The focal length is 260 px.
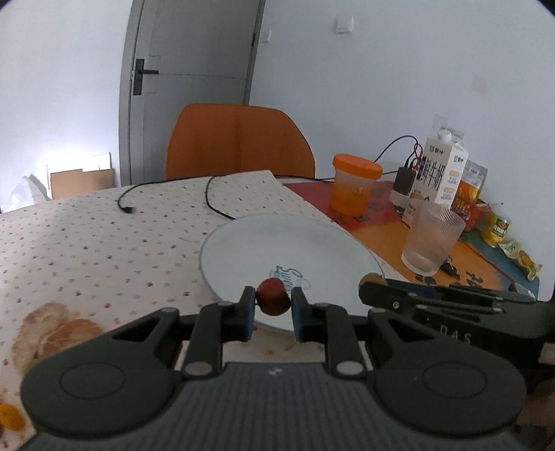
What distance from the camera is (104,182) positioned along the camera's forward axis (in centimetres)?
134.4

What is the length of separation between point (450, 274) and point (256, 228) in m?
0.337

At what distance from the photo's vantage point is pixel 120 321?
0.206 m

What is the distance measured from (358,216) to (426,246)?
192 mm

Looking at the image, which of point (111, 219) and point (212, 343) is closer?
point (212, 343)

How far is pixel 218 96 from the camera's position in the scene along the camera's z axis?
1532 mm

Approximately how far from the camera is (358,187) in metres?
0.476

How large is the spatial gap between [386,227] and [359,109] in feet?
2.221

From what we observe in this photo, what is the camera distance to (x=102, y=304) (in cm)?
21.7

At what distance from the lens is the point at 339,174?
0.487 meters

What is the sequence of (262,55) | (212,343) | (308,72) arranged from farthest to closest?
(262,55) → (308,72) → (212,343)

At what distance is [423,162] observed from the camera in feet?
1.511

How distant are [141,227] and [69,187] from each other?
4.599 ft

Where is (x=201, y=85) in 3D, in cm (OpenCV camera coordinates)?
(-48.2, -94.5, 143.3)

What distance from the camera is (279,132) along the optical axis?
802 mm

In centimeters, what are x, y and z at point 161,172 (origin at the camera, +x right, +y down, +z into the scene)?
(-76.7, -39.7, 157.9)

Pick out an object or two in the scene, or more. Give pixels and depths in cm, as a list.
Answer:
- small red fruit (273, 296): 14.1 cm
- dotted cloth (103, 225): 33.4 cm
- white plate (243, 242): 32.1 cm

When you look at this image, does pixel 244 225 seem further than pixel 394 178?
No
